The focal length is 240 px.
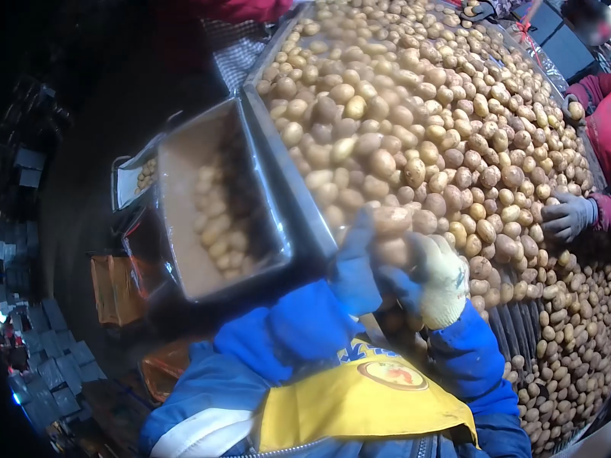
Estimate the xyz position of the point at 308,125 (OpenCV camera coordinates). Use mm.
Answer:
(3, -210, 445)

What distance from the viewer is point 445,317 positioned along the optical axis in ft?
0.776

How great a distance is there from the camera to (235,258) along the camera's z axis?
60.8 cm

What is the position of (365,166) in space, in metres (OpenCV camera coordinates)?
(0.109, -0.115, 0.411)

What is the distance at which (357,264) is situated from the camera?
0.899ft

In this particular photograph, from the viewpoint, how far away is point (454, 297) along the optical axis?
0.236 m

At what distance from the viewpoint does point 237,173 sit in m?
0.674

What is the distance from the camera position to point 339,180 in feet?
1.410

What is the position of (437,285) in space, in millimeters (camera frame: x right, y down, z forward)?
(152, 67, 238)

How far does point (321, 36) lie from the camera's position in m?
0.518

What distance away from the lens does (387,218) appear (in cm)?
27.2

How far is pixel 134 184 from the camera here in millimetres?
714
